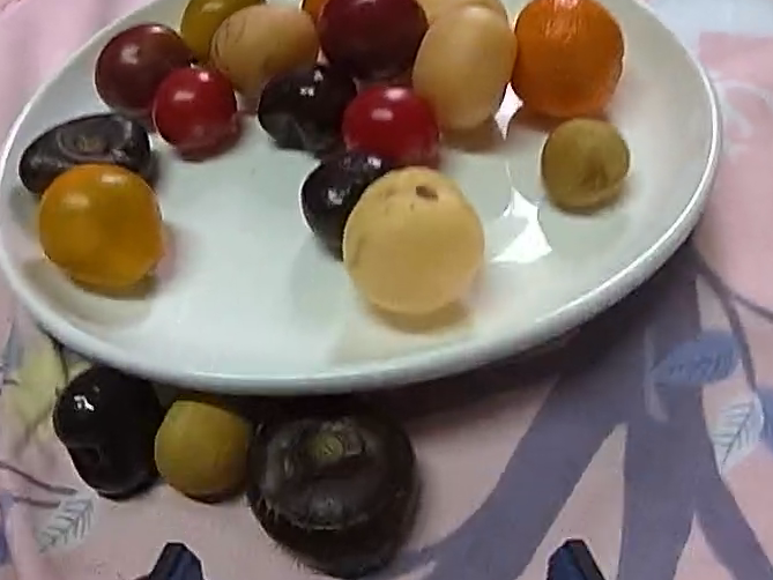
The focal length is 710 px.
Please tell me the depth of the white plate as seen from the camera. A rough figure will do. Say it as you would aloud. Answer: Eight inches
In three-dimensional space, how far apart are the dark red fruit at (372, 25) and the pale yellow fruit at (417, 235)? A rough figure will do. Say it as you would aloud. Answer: Four inches
